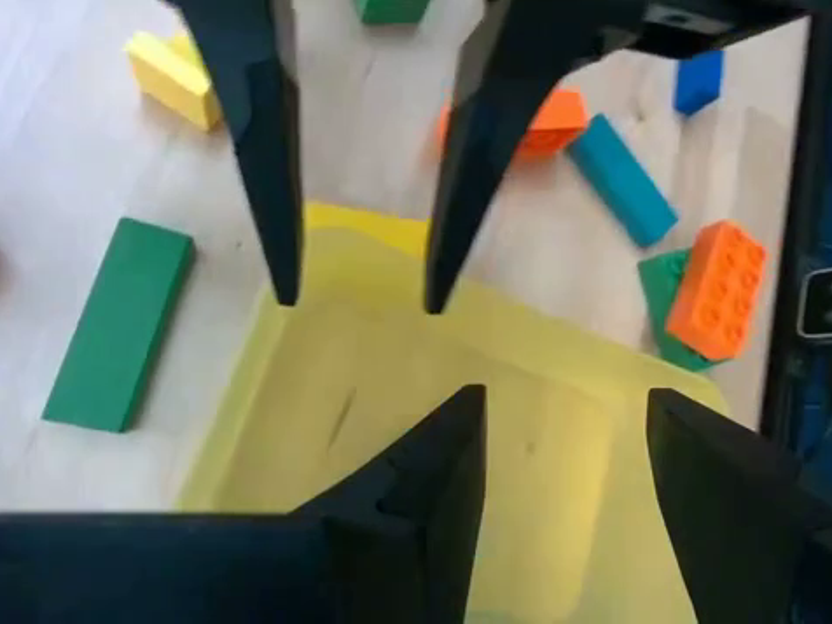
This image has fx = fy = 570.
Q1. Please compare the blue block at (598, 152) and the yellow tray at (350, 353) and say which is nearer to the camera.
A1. The yellow tray, by the look of it.

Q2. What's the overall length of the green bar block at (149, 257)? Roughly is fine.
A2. Maybe 7cm.

